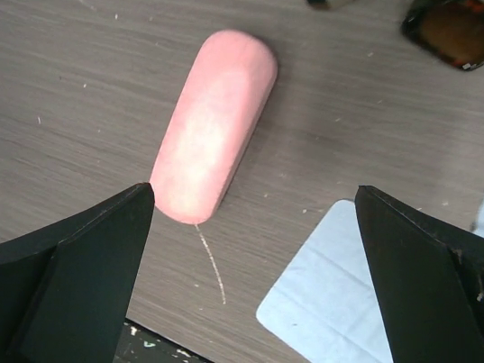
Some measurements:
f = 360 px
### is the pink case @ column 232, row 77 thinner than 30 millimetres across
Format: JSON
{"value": false}

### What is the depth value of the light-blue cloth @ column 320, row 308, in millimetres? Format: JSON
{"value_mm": 295}

